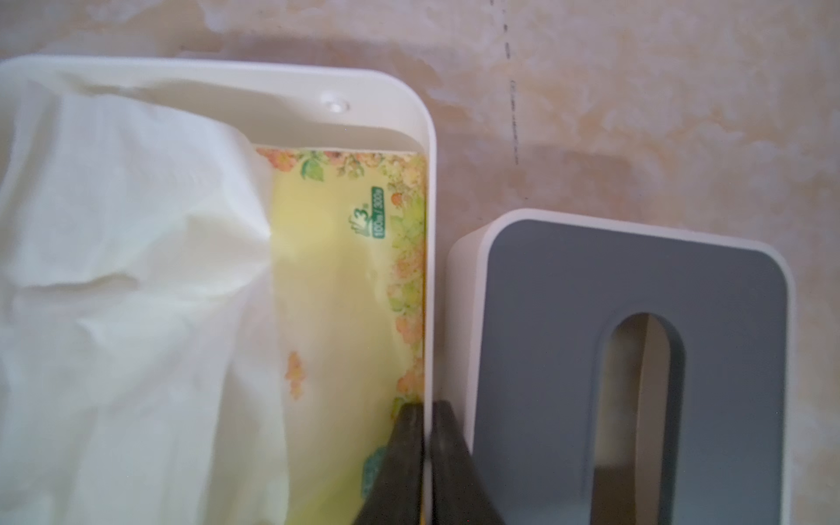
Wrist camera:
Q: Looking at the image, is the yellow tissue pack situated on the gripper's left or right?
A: Left
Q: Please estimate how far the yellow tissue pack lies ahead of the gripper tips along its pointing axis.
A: 26 millimeters
